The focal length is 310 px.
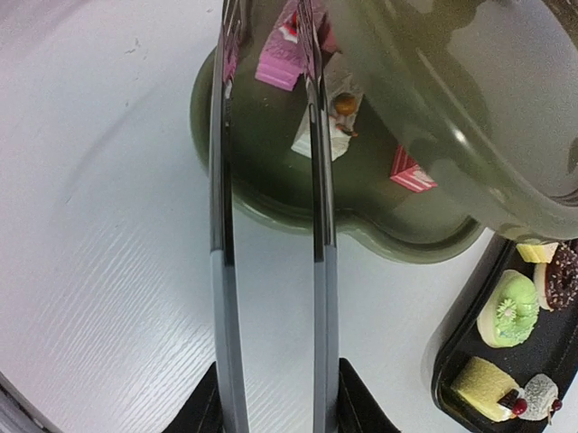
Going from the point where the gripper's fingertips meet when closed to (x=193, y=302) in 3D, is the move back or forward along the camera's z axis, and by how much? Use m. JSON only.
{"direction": "forward", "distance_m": 0.095}

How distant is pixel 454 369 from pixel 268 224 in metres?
0.203

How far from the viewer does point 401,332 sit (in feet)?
0.693

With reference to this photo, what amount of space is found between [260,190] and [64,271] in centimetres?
14.7

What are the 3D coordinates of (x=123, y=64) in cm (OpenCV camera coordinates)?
(-11.9, -11.3, 19.1)

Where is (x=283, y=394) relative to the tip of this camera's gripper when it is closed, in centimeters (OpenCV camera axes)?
(0.1, 7.2, 10.0)

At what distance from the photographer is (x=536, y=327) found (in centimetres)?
24.0

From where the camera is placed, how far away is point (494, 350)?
0.226 metres

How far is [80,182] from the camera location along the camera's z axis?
0.592ft

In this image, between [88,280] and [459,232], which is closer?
[88,280]

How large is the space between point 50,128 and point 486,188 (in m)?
0.254

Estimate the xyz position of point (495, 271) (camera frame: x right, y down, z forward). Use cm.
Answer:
(17.2, 4.4, 20.9)

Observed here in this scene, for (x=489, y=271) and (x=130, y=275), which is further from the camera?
(x=489, y=271)

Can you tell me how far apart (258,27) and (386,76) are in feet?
0.608

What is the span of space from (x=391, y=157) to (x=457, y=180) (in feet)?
0.519

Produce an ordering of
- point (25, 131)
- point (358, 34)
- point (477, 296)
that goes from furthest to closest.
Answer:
1. point (477, 296)
2. point (25, 131)
3. point (358, 34)

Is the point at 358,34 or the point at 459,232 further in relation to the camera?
the point at 459,232

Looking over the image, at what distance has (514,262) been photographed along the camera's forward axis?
23.6 centimetres

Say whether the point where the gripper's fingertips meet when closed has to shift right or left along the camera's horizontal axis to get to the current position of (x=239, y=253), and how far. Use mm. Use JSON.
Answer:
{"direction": "left", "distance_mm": 27}

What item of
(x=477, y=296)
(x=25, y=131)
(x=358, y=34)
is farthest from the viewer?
(x=477, y=296)

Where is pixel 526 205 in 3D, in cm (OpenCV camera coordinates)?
(6.1, -0.3, 6.1)

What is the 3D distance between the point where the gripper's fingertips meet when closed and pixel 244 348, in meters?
0.107

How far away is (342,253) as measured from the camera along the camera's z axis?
0.208 meters

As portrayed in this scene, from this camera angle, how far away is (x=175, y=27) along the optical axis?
20.0 cm

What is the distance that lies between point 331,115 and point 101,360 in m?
0.219

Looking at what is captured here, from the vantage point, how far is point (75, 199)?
17.9 centimetres

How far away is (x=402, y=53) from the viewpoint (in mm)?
59
